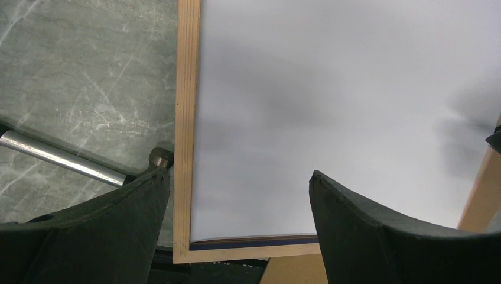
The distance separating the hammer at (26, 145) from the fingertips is 6.6 in.
